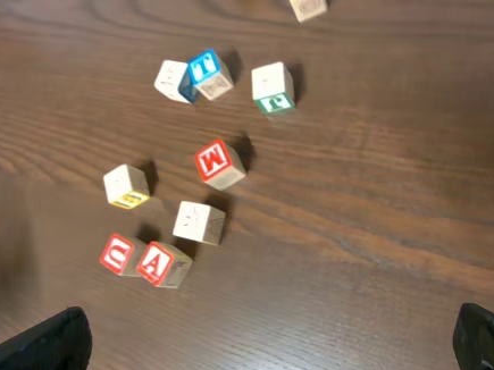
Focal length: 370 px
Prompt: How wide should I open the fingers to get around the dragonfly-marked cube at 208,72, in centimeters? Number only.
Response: 3.5

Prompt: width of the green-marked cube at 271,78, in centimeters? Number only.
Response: 3.5

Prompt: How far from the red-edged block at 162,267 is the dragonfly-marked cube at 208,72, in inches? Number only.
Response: 7.2

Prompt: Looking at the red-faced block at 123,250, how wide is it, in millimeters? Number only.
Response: 34

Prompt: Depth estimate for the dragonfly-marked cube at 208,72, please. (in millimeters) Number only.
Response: 345

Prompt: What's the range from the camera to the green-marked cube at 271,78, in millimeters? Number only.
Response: 316

